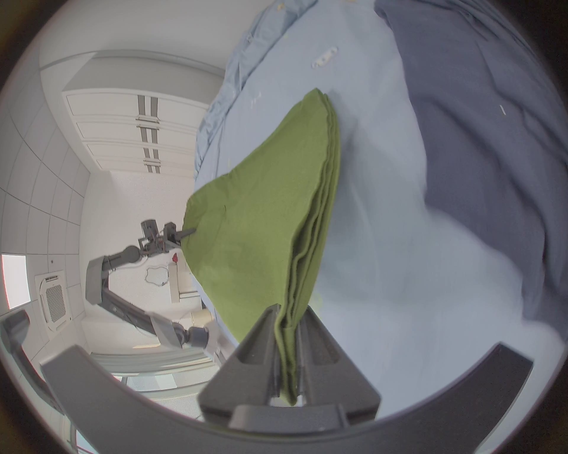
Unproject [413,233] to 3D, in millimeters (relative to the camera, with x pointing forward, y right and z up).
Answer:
(90, 94, -4)

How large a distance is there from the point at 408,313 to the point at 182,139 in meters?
2.01

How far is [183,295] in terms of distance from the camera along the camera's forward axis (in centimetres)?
290.9

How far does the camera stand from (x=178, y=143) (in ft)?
4.53

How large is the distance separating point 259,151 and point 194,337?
1.957ft

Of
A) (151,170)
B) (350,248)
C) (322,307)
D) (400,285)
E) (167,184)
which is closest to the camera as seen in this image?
(400,285)

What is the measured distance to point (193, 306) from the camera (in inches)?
118.48

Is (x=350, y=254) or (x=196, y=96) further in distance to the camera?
(x=196, y=96)

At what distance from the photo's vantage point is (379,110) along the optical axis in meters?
0.11

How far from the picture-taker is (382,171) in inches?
4.33

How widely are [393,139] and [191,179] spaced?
2.83m

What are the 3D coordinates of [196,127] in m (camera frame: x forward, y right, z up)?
(1.214, -0.855, 0.980)

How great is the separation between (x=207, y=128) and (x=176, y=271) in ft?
10.45

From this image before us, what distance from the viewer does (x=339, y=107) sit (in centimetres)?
14.0

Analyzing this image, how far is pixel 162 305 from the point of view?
103.02 inches

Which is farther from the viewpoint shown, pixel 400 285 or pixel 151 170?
pixel 151 170

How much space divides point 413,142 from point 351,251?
0.349 feet

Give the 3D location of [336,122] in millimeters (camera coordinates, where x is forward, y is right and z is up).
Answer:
(135, 55, 109)

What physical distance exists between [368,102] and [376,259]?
0.15 metres

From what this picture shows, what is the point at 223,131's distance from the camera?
56.7 centimetres

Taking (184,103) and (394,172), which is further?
(184,103)

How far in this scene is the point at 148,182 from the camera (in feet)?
6.40

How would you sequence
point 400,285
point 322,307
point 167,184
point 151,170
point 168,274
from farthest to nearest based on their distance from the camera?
point 168,274 > point 167,184 > point 151,170 > point 322,307 > point 400,285
